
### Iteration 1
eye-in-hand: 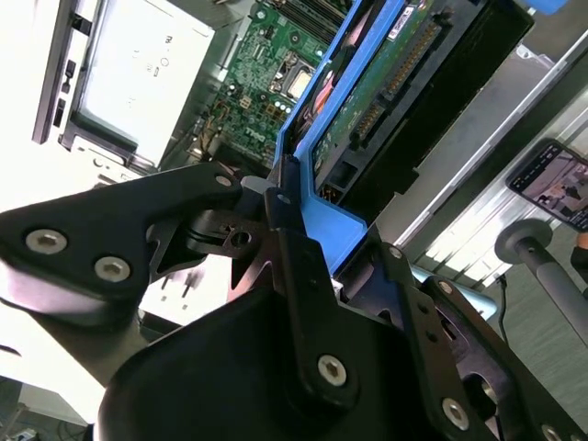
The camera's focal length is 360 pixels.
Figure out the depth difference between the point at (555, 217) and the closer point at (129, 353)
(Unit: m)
0.449 meters behind.

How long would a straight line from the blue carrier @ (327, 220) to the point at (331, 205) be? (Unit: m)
Looks like 0.006 meters.

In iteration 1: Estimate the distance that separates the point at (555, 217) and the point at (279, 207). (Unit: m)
They're about 0.554 meters apart.


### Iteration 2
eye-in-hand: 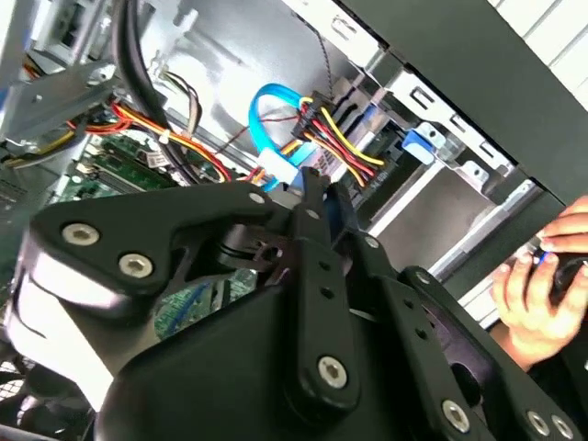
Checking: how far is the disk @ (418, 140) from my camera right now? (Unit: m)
Looks like 0.181 meters.

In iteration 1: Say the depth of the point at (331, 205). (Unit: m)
Close to 0.128 meters.

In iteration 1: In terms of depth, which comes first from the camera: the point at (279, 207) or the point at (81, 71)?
The point at (279, 207) is nearer.

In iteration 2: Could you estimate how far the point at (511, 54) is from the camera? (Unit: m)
0.151 meters.

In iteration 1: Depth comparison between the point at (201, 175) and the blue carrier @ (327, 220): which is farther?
The more distant is the blue carrier @ (327, 220).

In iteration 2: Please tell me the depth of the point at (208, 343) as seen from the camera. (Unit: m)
0.067 meters.

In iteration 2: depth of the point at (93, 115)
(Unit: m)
It's 0.289 meters away.

